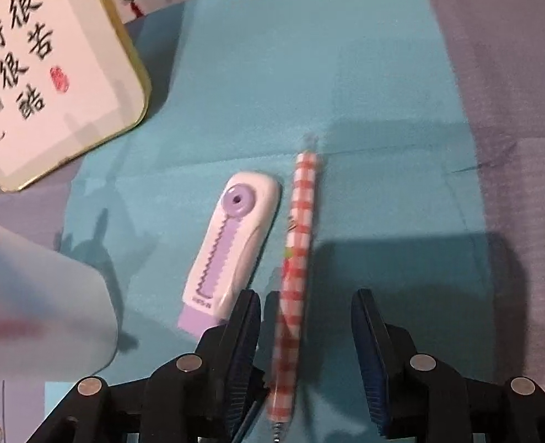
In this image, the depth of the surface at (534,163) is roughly 123 millimetres.
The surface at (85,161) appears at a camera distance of 221 millimetres.
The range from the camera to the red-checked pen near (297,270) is 138 millimetres.
